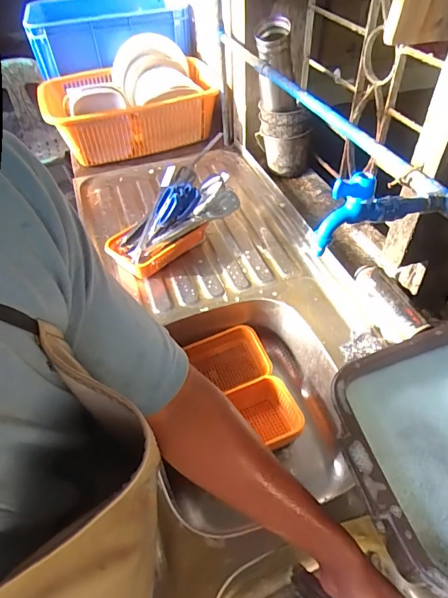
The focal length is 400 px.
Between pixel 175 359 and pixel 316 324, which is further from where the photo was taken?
pixel 316 324

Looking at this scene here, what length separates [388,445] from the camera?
1.409ft

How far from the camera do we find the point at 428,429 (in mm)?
439

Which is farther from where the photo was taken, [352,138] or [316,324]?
[316,324]

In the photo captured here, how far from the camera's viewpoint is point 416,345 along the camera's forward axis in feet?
1.585

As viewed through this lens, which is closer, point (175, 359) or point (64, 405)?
point (64, 405)

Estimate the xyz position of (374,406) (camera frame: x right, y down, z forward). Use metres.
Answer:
(0.174, 0.124, 0.460)

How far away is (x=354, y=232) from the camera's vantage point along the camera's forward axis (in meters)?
0.905

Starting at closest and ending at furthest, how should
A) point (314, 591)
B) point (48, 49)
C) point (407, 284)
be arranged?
point (314, 591), point (407, 284), point (48, 49)

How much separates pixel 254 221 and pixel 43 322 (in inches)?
30.39

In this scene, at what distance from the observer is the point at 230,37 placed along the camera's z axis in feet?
3.205

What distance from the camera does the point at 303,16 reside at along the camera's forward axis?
95.4 centimetres

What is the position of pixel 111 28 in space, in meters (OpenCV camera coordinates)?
(-0.338, -0.813, 1.200)

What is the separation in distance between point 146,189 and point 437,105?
77.3 centimetres

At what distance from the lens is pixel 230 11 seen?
93.1 cm

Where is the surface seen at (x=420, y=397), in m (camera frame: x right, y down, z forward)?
(0.231, 0.115, 0.466)

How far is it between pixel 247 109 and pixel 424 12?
2.111ft

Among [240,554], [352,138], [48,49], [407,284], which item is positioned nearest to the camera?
[240,554]

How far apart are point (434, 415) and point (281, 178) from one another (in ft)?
2.507

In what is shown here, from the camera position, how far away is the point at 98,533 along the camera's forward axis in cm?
31.8

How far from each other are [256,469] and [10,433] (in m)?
0.273

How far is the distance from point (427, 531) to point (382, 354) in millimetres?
184

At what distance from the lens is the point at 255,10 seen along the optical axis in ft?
2.810
